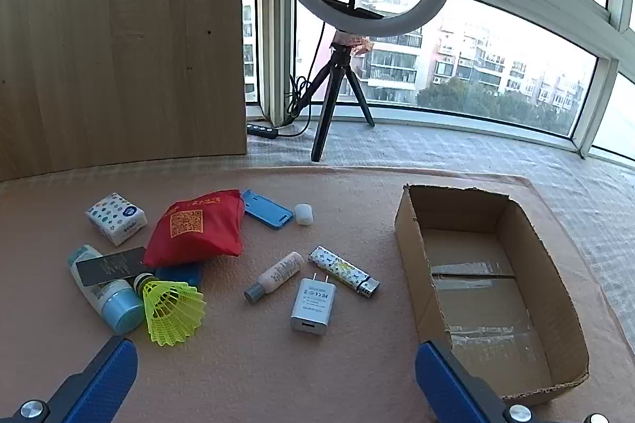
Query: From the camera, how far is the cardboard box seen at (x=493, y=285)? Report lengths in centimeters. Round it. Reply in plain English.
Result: Along the camera's viewing axis, the cardboard box seen at (x=493, y=285) is 33 centimeters out.
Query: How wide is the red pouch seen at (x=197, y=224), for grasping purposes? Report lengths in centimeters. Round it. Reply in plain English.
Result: For the red pouch seen at (x=197, y=224), the width is 10 centimeters.
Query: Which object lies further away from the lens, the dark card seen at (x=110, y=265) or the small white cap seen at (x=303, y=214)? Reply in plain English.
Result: Seen from the camera, of the dark card seen at (x=110, y=265) and the small white cap seen at (x=303, y=214) the further one is the small white cap.
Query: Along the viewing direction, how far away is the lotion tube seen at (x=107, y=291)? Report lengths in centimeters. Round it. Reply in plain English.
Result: The camera sees the lotion tube seen at (x=107, y=291) at a depth of 31 centimeters.
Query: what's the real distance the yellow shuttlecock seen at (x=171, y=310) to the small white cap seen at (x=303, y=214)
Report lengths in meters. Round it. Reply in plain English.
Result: Between the yellow shuttlecock seen at (x=171, y=310) and the small white cap seen at (x=303, y=214), the distance is 0.20 meters.
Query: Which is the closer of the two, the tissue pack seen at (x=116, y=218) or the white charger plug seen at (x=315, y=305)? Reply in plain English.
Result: Of the two, the tissue pack seen at (x=116, y=218) and the white charger plug seen at (x=315, y=305), the one nearest the camera is the white charger plug.
